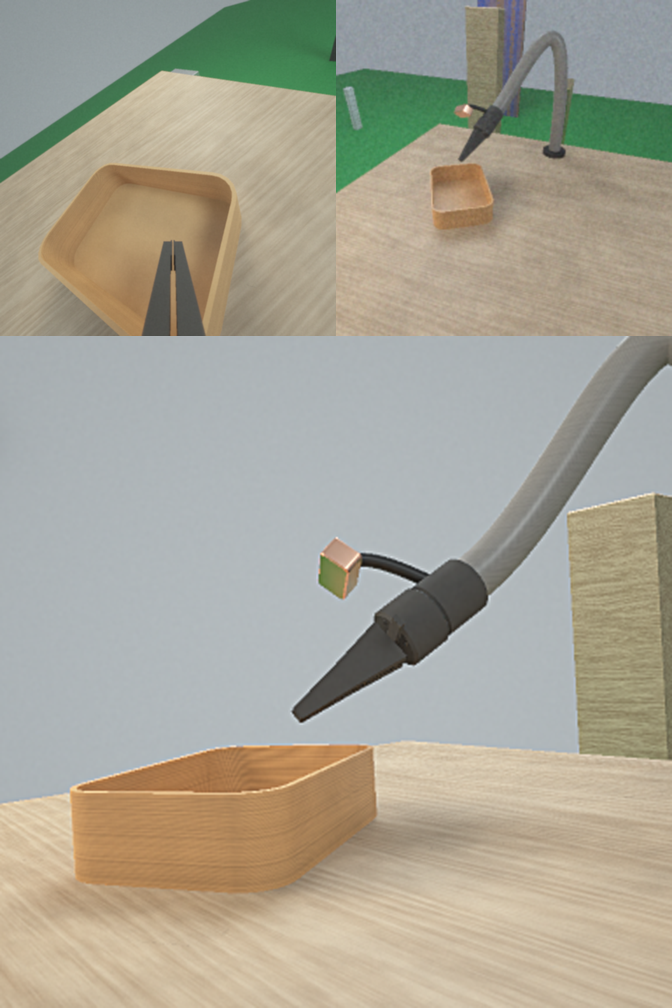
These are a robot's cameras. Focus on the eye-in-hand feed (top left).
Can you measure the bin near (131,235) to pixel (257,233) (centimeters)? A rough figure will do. 16
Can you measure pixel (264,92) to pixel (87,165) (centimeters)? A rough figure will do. 43
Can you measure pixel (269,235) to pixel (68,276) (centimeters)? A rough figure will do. 23
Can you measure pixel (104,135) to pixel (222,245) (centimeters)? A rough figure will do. 46
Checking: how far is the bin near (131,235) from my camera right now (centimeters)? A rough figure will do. 24
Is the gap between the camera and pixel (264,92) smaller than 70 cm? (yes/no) yes
